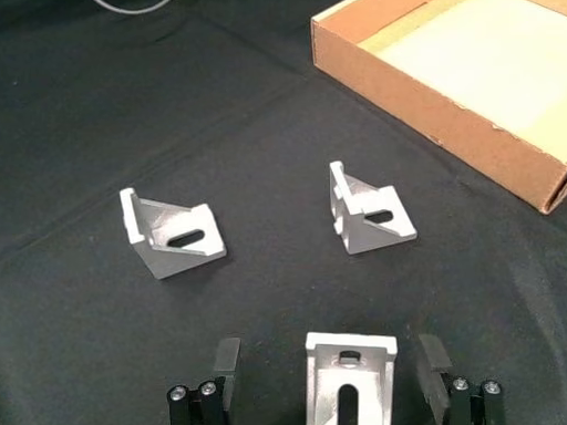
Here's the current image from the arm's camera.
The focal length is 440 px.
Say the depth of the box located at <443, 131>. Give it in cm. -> about 26.8 cm
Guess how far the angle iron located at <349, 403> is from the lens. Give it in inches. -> about 7.4 in
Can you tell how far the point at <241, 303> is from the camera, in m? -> about 0.229 m
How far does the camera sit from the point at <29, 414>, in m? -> about 0.209 m
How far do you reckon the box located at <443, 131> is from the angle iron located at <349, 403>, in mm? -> about 171 mm
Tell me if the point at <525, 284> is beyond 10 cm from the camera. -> yes
